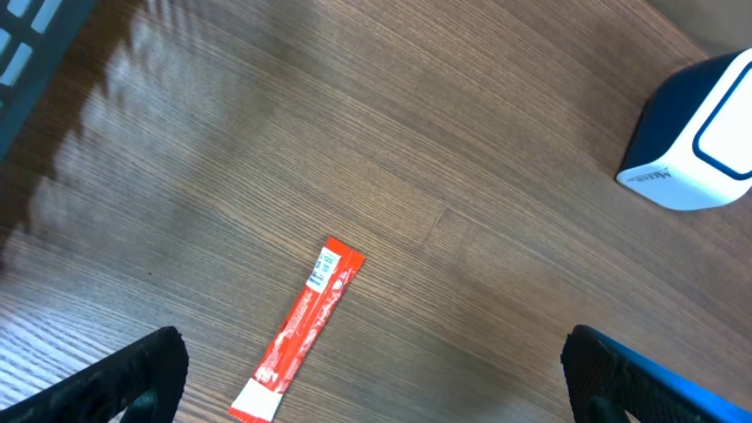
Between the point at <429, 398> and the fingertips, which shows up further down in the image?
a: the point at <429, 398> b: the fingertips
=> a
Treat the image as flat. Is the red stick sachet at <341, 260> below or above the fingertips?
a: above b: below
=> a
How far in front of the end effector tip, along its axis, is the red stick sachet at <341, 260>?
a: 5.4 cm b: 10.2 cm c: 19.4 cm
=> c
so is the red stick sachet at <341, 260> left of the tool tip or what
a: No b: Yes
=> b
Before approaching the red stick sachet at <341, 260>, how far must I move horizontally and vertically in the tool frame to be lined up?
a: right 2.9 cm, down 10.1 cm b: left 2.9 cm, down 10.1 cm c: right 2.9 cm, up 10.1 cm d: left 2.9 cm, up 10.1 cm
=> b
